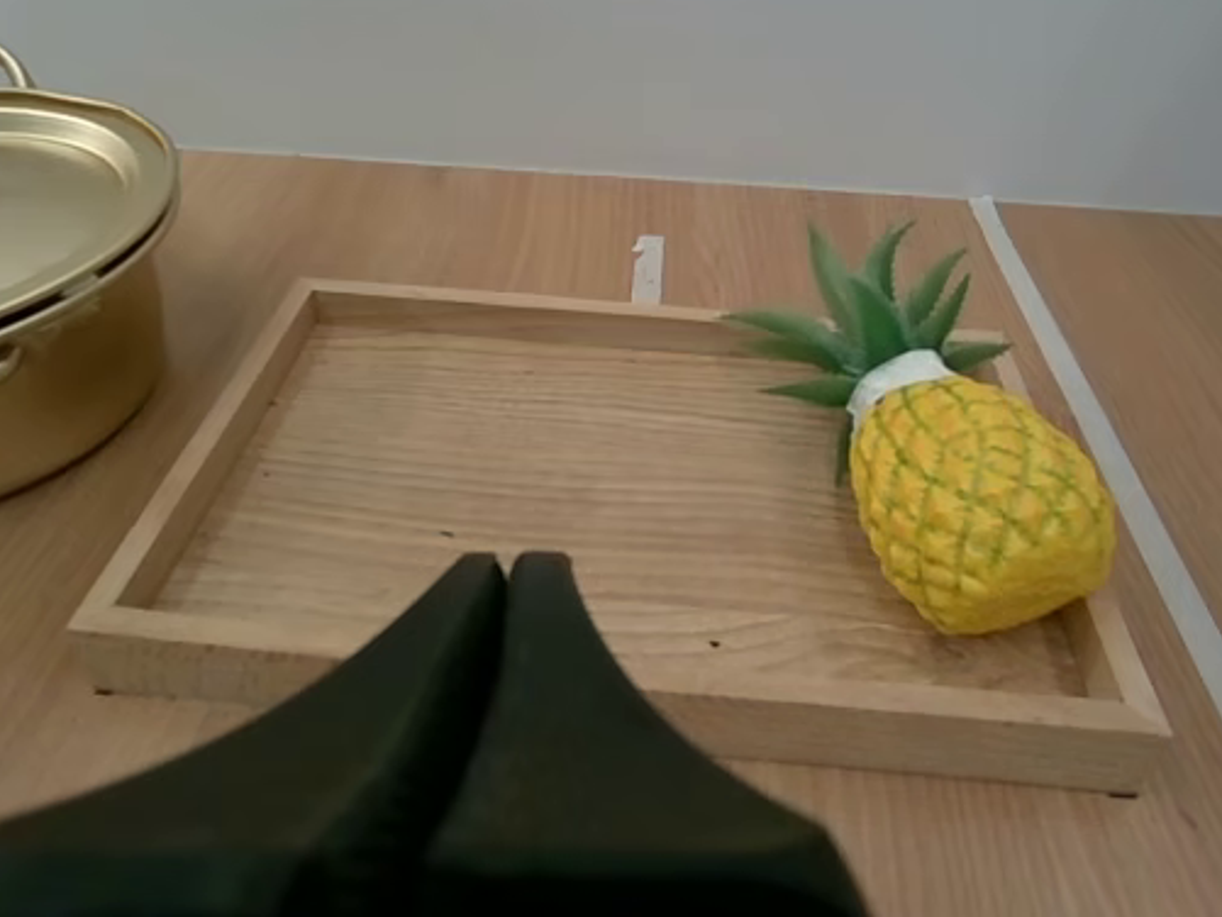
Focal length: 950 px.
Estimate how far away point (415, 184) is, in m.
0.469
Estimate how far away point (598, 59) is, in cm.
45.0
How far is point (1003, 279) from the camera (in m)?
0.417
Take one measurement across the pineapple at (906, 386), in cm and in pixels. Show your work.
Physical size ≈ 13.3 cm
Edge pixels: (810, 230), (1046, 612)
Apparent size = √((1046 - 810)² + (612 - 230)²) = 449 px
